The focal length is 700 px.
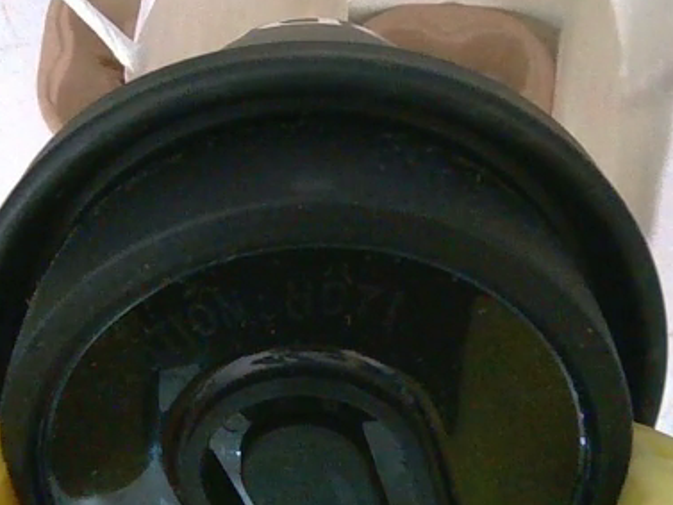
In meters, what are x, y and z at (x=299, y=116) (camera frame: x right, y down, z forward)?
(-0.004, -0.015, 0.077)

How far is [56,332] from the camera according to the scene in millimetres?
70

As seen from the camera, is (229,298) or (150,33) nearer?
(229,298)

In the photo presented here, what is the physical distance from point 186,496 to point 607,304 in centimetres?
5.5

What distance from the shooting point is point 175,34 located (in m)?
0.166

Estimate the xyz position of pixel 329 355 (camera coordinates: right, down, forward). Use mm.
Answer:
(-1, 10, 73)

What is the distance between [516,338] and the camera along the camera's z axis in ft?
0.241

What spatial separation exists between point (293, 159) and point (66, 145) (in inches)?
1.06

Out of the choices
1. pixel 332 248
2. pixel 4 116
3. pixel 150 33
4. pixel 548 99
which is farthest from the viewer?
pixel 4 116

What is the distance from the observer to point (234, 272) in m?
0.070

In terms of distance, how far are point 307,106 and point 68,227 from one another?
0.106ft

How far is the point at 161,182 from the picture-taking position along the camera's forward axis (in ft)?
0.244

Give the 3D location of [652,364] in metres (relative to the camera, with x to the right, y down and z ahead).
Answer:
(0.040, 0.014, 0.091)

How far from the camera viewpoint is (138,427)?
77 millimetres

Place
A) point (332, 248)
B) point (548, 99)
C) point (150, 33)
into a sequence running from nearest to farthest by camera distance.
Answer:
point (332, 248) < point (150, 33) < point (548, 99)

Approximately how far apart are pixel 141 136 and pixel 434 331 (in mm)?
39

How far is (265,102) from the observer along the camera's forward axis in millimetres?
77

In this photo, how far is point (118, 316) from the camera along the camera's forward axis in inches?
2.77

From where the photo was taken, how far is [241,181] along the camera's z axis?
0.229 ft

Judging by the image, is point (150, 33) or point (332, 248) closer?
point (332, 248)

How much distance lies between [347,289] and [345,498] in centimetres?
2.4

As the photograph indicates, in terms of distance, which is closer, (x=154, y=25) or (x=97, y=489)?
(x=97, y=489)

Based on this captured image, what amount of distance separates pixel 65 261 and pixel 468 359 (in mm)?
44
